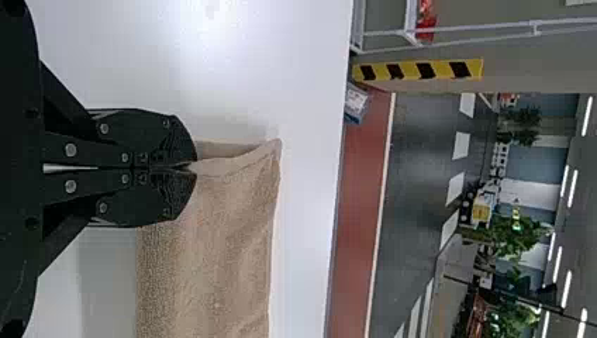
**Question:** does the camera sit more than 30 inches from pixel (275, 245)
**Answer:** no

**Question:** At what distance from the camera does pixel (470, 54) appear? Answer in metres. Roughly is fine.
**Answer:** around 1.67 metres

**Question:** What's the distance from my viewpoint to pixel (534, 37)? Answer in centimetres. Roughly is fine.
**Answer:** around 150 centimetres

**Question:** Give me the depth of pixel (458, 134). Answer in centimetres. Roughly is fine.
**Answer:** around 606 centimetres

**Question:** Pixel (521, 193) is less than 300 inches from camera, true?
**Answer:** no

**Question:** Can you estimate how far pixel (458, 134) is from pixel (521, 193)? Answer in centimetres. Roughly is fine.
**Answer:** around 849 centimetres

